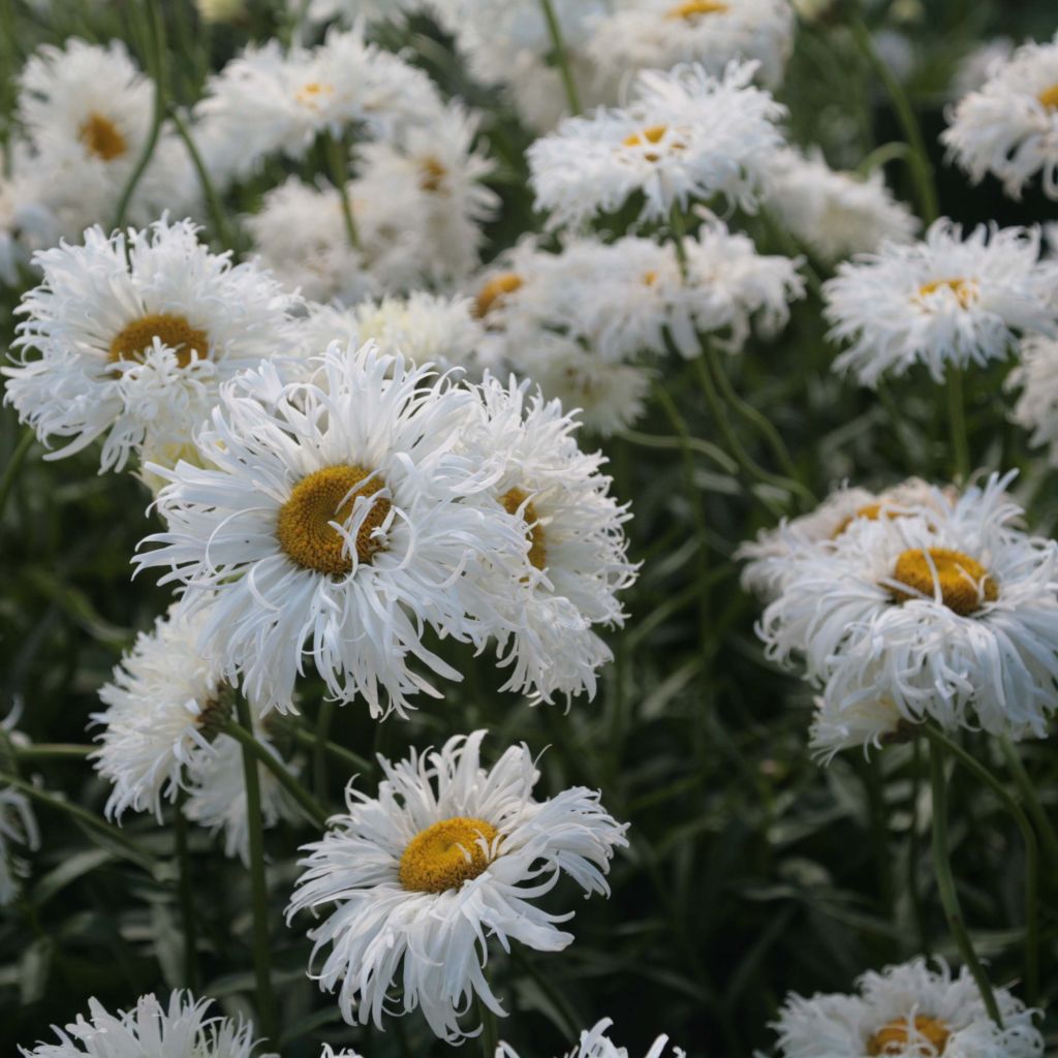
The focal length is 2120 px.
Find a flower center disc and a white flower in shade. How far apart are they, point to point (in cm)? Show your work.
Flower center disc: at (327, 509), depth ≈ 51.2 cm
White flower in shade: at (333, 530), depth ≈ 51.0 cm
Gap in the image plane ≈ 0.5 cm
Depth gap = 51.2 − 51.0 = 0.2 cm
Distance = √(gap in the image plane² + depth gap²) = √(0.5² + 0.2²) = 0.5 cm
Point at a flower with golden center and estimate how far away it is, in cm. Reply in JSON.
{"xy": [445, 880], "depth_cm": 51.3}
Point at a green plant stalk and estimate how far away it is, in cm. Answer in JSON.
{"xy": [257, 875], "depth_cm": 57.9}
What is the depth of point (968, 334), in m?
0.675
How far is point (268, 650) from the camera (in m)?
0.496
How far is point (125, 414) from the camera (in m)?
0.576
